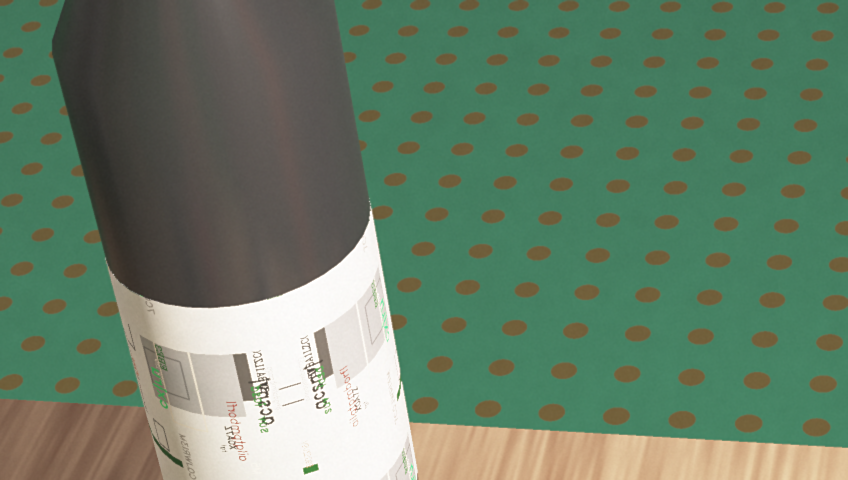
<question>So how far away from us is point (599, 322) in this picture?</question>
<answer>roughly 7 feet</answer>
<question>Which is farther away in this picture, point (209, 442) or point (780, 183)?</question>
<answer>point (780, 183)</answer>
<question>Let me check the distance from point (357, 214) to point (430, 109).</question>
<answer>roughly 5 feet</answer>
